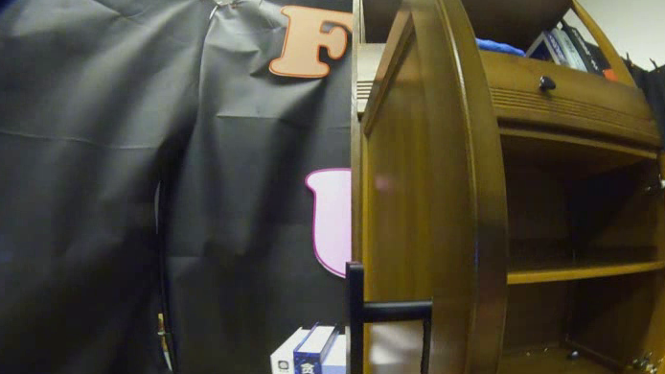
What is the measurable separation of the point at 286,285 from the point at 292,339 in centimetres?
24.8

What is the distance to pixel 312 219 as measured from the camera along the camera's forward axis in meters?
0.68

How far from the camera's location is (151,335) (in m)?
0.46

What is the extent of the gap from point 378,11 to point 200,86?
0.50 metres

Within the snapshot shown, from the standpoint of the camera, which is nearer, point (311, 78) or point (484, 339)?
point (484, 339)

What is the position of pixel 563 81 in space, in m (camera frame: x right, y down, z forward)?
(0.343, -0.206, 0.349)

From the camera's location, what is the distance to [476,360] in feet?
0.30

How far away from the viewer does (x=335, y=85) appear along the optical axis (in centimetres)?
77.1

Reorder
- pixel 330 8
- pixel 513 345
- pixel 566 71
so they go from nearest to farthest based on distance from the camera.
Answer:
pixel 566 71 < pixel 513 345 < pixel 330 8

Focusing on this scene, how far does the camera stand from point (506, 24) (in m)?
0.64

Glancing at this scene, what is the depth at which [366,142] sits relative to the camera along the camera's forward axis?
354mm

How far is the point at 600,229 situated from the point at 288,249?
721mm

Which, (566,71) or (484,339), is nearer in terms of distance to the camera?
(484,339)

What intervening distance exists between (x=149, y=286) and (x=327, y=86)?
66.6 cm

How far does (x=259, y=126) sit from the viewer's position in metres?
0.69

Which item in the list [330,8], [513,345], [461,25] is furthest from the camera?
[330,8]

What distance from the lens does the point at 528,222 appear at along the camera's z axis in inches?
24.92

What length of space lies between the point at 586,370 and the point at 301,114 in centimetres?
95.7

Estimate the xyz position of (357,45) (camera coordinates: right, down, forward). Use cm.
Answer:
(3.2, -23.8, 40.6)

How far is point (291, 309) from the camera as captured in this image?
2.085 feet

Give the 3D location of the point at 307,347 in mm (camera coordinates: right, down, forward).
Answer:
(-37, 231, 342)

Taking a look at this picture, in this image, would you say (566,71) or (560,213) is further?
(560,213)

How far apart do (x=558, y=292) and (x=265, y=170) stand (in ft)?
2.62
